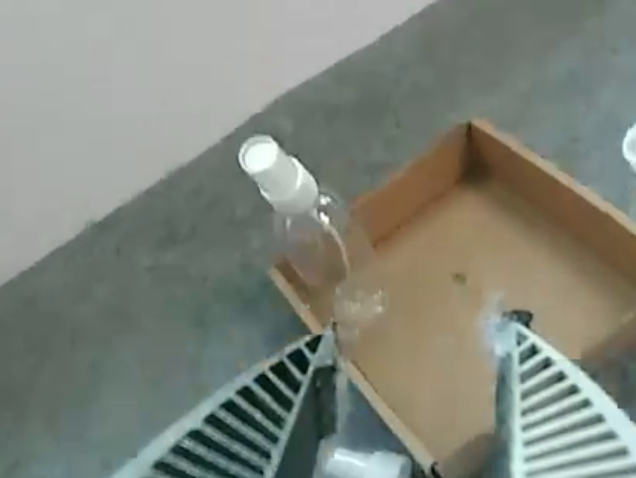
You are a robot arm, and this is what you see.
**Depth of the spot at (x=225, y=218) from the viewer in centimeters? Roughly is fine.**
49 centimeters

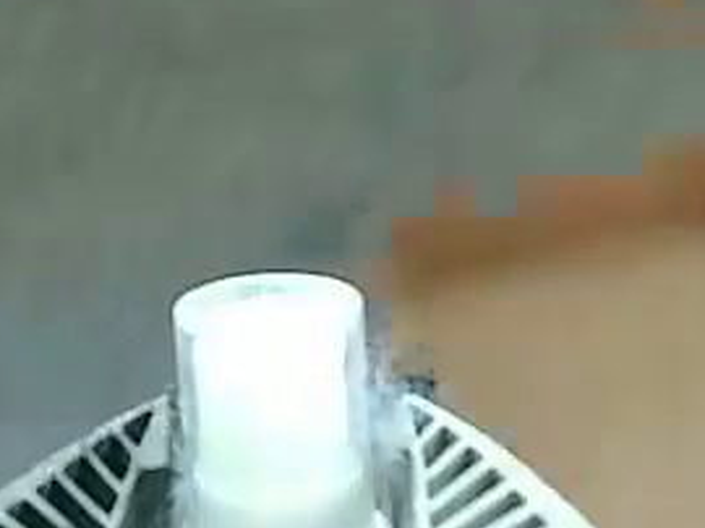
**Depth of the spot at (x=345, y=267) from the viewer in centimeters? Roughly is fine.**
41 centimeters

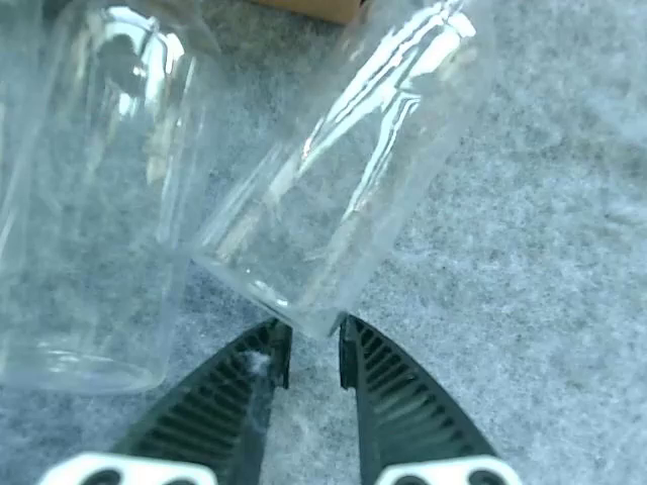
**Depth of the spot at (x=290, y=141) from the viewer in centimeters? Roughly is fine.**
14 centimeters

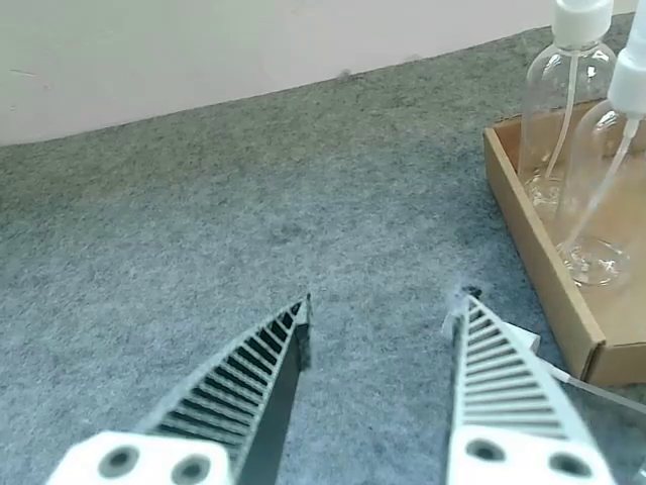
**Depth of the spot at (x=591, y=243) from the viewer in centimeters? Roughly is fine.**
25 centimeters

